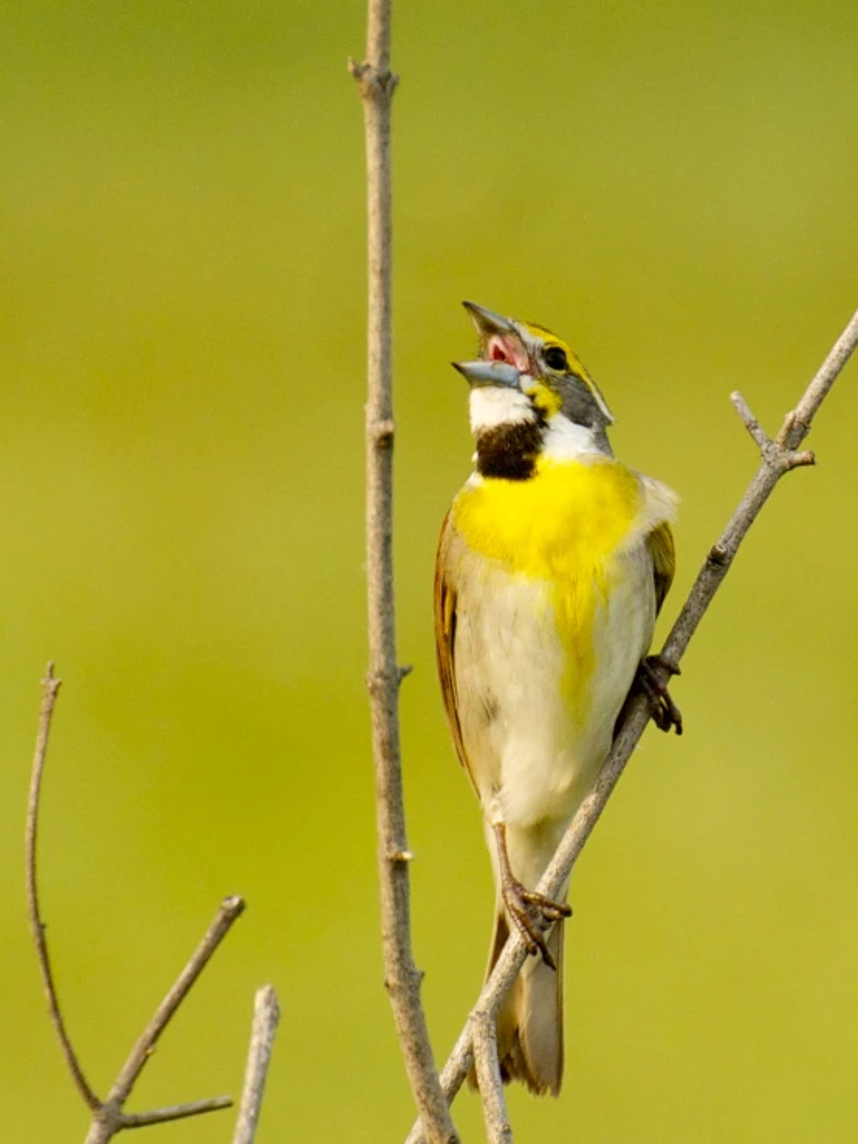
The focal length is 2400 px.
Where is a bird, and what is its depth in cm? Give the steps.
Position in the image: (541, 637)
Opposite edges: (535, 1089), (547, 333)
Size in pixels = √((547 − 535)² + (1089 − 333)²) = 756 px
Physical size ≈ 15.9 cm
Depth = focal length × physical size / size in pixels = 2400 × 15.9 / 756 = 50.5 cm
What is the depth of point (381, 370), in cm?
33.3
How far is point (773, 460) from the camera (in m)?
0.427
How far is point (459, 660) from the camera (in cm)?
52.0
